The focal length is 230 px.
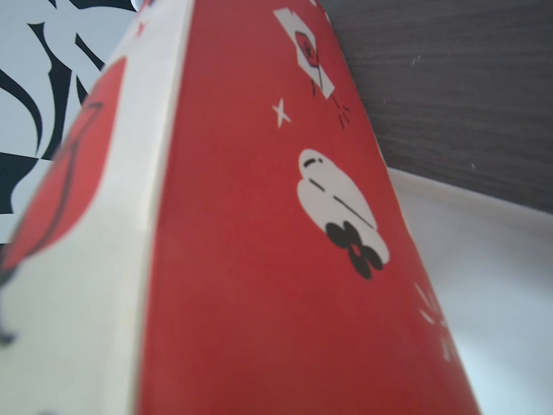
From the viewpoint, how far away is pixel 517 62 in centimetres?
12.5

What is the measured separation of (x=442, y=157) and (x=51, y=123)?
59.9 centimetres

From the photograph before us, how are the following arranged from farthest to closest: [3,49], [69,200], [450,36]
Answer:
[3,49] > [450,36] > [69,200]

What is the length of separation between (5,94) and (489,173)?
63.4 centimetres

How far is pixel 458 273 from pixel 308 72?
5.17 inches

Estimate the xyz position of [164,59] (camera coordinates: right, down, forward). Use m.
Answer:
(-0.030, -0.037, 0.062)

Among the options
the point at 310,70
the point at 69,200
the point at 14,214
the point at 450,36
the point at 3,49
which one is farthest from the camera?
the point at 14,214

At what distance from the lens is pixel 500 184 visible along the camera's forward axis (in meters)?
0.126

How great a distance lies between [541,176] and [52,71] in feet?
2.076

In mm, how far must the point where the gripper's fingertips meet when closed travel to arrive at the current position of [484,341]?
117

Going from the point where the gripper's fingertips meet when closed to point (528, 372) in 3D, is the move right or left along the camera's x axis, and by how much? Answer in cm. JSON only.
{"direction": "right", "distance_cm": 12.4}

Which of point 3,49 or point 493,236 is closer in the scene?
point 493,236

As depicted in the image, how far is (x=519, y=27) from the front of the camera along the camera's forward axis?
0.412 feet

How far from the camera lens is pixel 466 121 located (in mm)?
137

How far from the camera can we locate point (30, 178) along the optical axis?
42.5 centimetres

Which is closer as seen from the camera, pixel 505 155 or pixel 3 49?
pixel 505 155

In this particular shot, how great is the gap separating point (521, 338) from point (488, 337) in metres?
0.013

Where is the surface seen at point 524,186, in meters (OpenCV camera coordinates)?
(0.127, -0.010, 0.120)

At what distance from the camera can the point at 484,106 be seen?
0.435ft

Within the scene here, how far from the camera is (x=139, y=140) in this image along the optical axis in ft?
0.174

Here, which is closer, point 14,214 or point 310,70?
point 310,70

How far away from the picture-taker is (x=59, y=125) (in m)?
0.432

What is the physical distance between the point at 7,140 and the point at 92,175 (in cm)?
55.2

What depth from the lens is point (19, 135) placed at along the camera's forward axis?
40.4 cm

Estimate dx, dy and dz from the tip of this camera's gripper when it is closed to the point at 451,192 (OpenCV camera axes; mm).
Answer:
(104, -60, 43)

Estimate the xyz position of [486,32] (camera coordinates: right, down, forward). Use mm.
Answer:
(119, -93, 134)

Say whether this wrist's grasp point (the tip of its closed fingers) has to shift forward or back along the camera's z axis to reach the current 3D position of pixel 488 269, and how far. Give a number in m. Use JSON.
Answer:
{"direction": "forward", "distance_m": 0.030}
